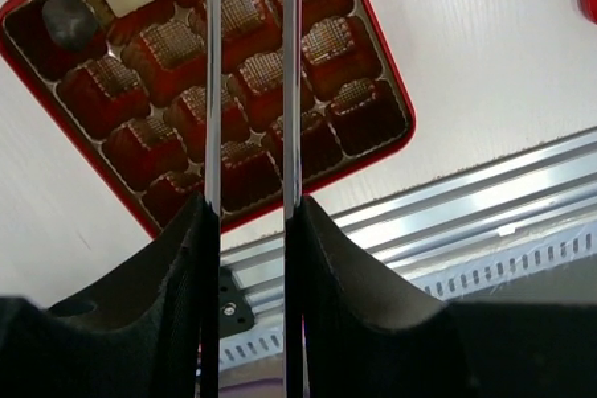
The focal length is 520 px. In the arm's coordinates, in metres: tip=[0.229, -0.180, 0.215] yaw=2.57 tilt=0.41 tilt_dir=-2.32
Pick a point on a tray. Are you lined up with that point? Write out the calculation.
Tray: at (262, 72)
Where the gripper would land: (230, 28)
Error right in the picture ≈ 0.019 m
Error up in the picture ≈ -0.022 m
Picture right, in the arm's axes = (cos(yaw), sin(yaw)) = (cos(2.57), sin(2.57)) = (-0.841, 0.541)
Picture up, in the arm's axes = (-sin(yaw), cos(yaw)) = (-0.541, -0.841)
Move = error right * picture right + error up * picture up = 0.019 * (-0.841, 0.541) + (-0.022) * (-0.541, -0.841) = (-0.004, 0.029) m
Goal = tip + move = (0.229, -0.180) + (-0.004, 0.029) = (0.225, -0.151) m
Distance to move = sqrt((-0.004)^2 + 0.029^2) = 0.029 m
Lined up (within 0.02 m)? 0.029 >= 0.02, so no
